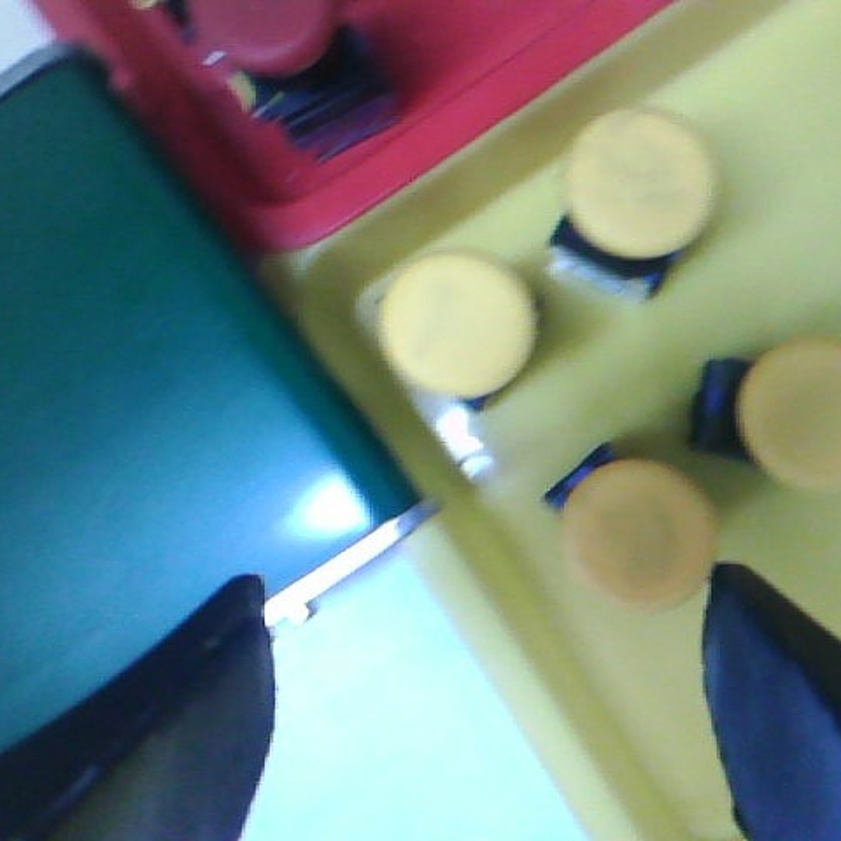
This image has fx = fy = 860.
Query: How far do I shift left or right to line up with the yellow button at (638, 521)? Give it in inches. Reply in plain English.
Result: To line the gripper up with the yellow button at (638, 521), it needs to move 1.4 in to the right.
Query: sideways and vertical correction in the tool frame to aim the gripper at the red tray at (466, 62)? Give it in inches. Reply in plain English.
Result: To line the gripper up with the red tray at (466, 62) in its own frame, it should move 0.3 in to the left and 3.0 in up.
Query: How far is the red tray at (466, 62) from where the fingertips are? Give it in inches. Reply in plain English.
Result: The gap from the gripper tips to the red tray at (466, 62) is around 8.7 in.
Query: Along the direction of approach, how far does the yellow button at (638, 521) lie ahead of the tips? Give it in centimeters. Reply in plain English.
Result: Looking down the gripper's axis, the fingertips are behind the yellow button at (638, 521) by 9.0 cm.
